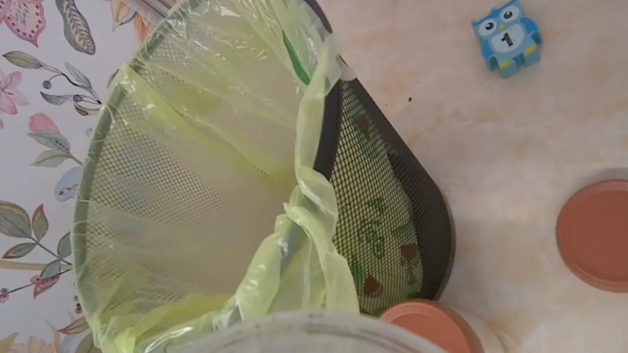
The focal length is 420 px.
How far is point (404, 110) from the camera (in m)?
0.495
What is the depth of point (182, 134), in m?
0.362
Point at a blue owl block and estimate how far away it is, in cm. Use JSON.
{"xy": [509, 34], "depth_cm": 42.6}
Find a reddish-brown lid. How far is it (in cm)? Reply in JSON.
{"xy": [618, 221], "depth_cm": 33.2}
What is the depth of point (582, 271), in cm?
33.8
